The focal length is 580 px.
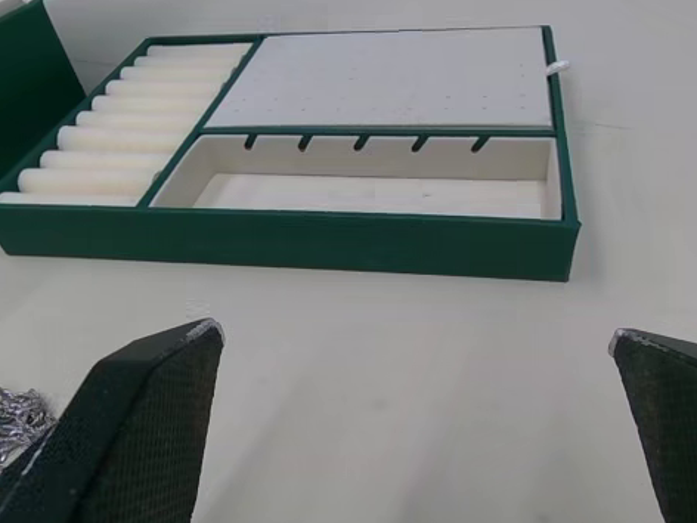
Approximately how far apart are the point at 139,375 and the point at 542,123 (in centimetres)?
18.3

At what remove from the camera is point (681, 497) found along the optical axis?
0.255 ft

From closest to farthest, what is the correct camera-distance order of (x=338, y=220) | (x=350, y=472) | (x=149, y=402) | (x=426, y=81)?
(x=149, y=402), (x=350, y=472), (x=338, y=220), (x=426, y=81)

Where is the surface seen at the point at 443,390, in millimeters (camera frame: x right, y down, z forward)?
(25, 35, 153)

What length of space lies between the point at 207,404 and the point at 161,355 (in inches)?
0.75

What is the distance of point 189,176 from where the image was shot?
0.227 m

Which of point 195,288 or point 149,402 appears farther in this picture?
point 195,288

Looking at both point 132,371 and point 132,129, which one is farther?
point 132,129

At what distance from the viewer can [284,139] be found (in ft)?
0.753

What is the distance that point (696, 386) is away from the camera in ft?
0.245

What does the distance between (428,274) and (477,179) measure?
5.3 cm

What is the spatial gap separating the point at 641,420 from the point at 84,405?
0.267ft

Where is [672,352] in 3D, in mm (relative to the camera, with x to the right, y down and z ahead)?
(47, 13, 81)

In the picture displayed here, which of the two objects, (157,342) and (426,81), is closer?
(157,342)

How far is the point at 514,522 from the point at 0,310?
17.7 centimetres

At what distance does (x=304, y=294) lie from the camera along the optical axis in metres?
0.189

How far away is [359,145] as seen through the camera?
0.225 metres

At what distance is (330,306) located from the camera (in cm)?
18.4

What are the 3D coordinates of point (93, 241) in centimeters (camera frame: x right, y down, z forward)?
(-9.1, -0.7, 21.1)

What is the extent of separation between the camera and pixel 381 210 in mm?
210

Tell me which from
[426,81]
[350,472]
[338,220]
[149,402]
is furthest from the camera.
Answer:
[426,81]

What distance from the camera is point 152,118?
258 millimetres

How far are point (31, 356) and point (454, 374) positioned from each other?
129mm
